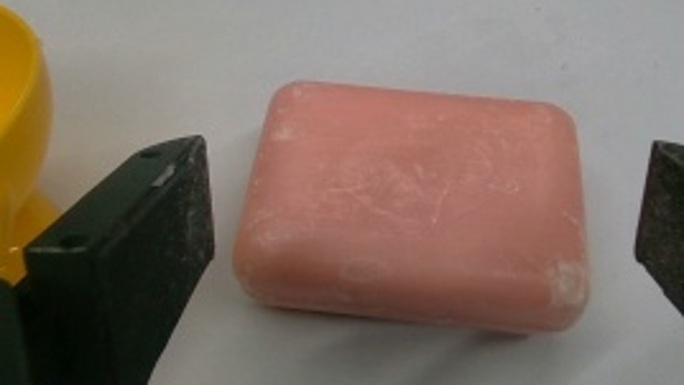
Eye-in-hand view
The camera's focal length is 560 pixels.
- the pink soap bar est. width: 74 mm
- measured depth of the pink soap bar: 120 mm
